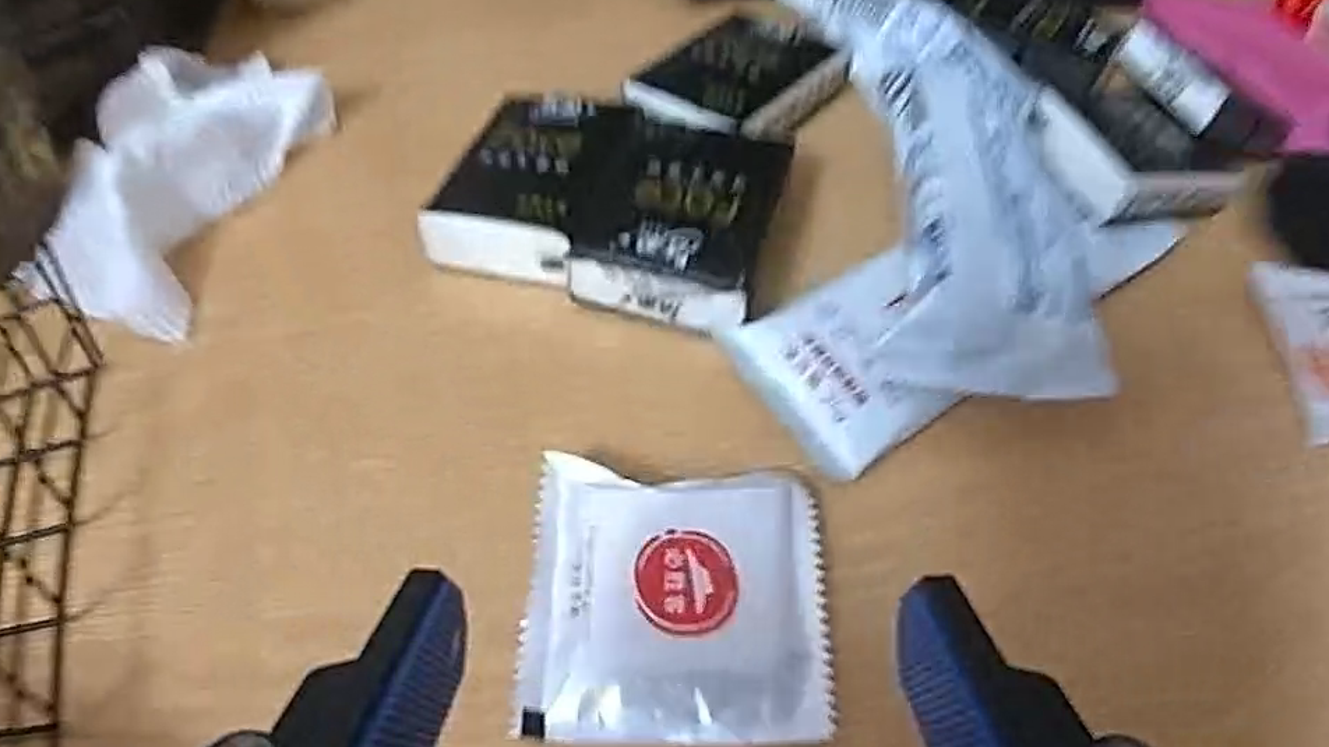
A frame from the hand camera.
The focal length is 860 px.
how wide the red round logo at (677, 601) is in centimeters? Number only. 2.2
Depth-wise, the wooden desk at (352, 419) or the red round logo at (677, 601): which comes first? red round logo
